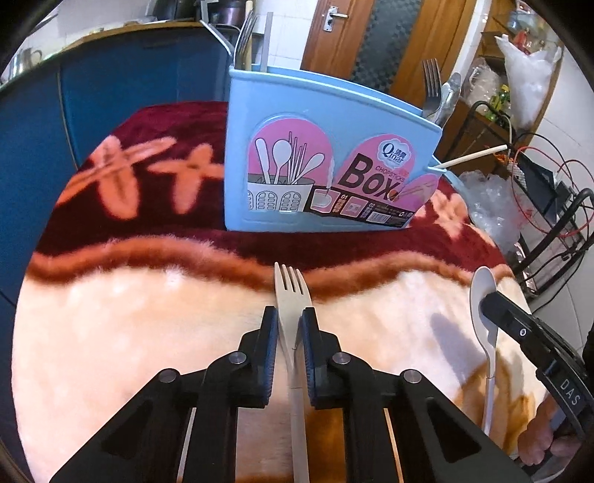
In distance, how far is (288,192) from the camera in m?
0.150

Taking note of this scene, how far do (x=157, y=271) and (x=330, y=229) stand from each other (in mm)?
135

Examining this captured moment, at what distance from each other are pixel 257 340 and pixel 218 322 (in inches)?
1.68

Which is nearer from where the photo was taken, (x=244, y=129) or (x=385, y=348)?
(x=244, y=129)

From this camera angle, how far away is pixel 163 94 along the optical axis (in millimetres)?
557

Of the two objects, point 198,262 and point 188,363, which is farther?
point 198,262

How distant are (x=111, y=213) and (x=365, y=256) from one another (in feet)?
0.724

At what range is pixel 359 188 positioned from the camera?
0.157 metres

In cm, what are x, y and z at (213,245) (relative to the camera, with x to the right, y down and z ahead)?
(-5.6, -0.6, 15.5)

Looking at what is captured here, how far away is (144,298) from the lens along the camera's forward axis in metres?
0.119

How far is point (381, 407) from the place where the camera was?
0.053m

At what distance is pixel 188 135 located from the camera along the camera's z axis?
0.808ft

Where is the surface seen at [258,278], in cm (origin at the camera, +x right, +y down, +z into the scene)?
(-2.2, 1.5, 14.6)

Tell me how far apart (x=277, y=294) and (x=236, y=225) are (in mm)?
68

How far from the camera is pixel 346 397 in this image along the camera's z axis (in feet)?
0.206

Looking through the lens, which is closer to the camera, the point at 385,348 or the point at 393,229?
the point at 385,348

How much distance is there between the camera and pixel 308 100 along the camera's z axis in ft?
0.329

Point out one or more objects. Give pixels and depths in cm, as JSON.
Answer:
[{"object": "beige fork", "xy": [291, 290], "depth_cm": 13.9}, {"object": "light blue utensil box", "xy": [327, 156], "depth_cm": 13.0}]
